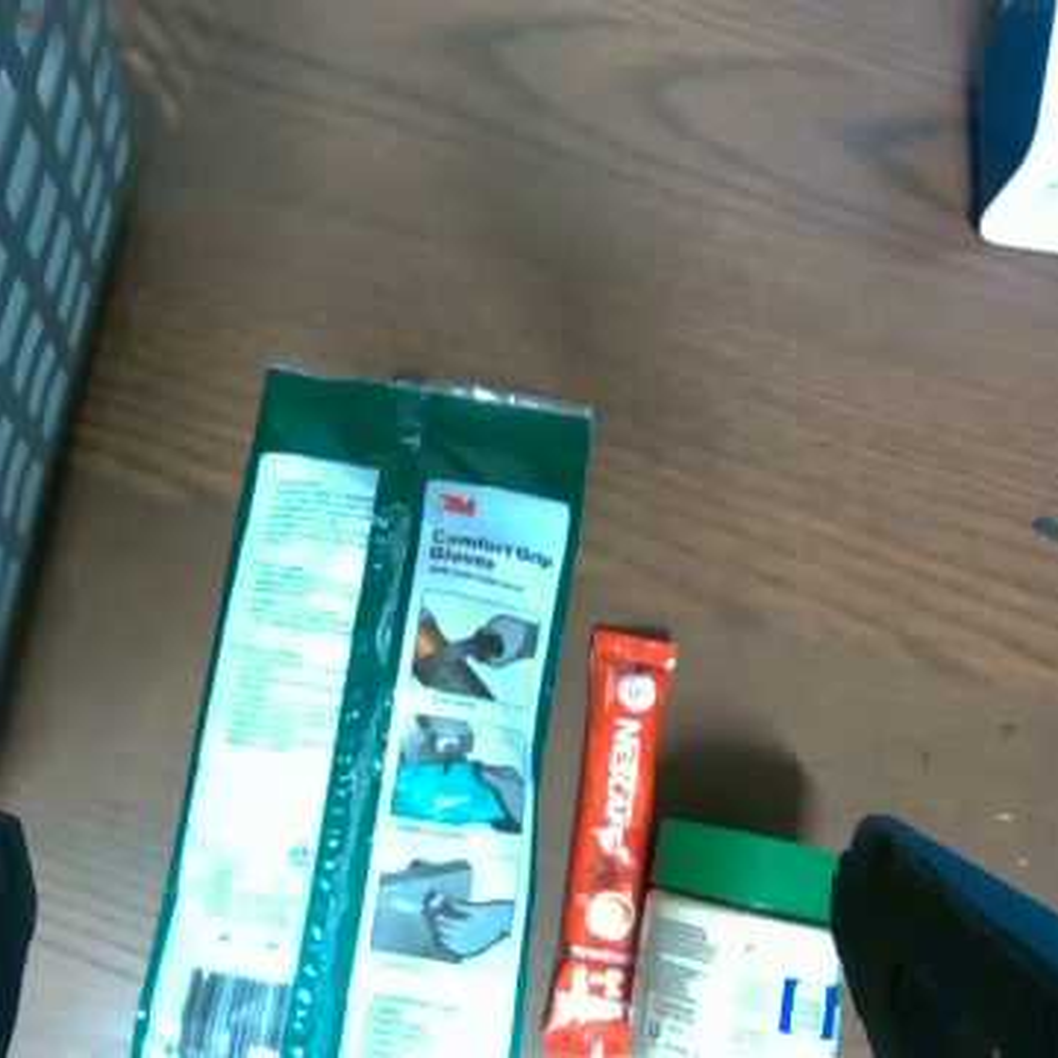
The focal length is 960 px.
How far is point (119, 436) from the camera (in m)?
0.398
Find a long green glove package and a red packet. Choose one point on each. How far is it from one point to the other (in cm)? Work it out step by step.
Long green glove package: pixel (345, 915), depth ≈ 34.2 cm
Red packet: pixel (633, 659), depth ≈ 38.1 cm
Difference across the image ≈ 14.1 cm
Depth difference = 38.1 - 34.2 = 3.9 cm
Straight-line distance = sqrt(difference across the image^2 + depth difference^2) = sqrt(14.1^2 + 3.9^2) = 14.6 cm
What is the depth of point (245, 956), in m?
0.338
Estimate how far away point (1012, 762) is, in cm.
38.5
